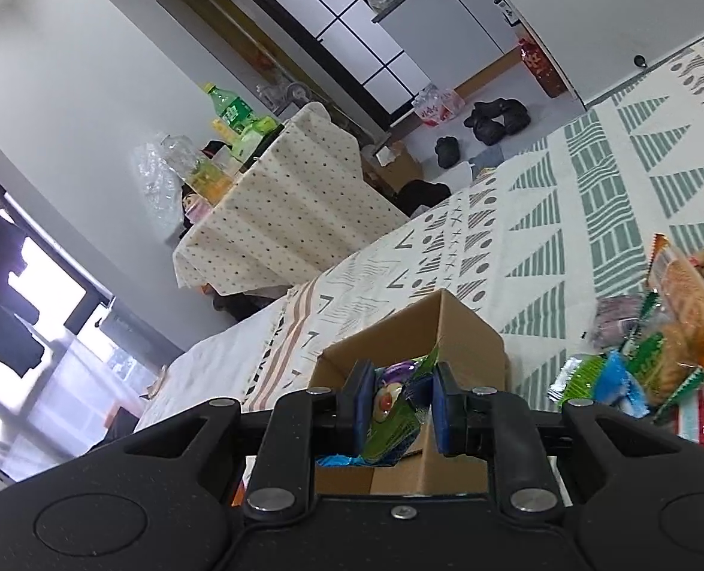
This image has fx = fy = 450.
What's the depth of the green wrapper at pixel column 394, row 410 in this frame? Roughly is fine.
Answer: around 12 cm
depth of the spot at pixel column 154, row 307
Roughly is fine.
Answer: around 176 cm
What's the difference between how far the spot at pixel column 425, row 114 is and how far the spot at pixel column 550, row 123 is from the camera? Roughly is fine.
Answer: around 95 cm
